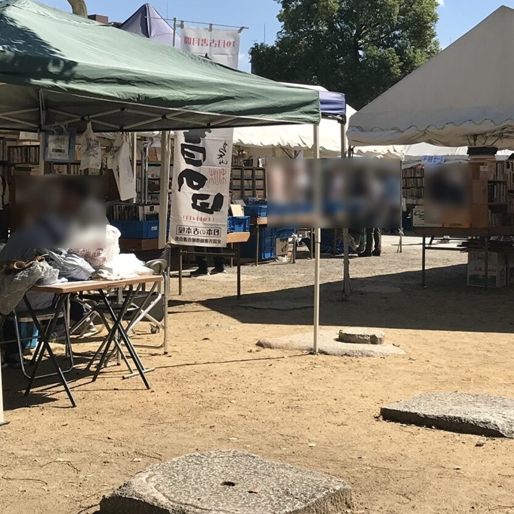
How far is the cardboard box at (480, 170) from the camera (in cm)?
1185.9
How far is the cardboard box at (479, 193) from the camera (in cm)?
1160.9
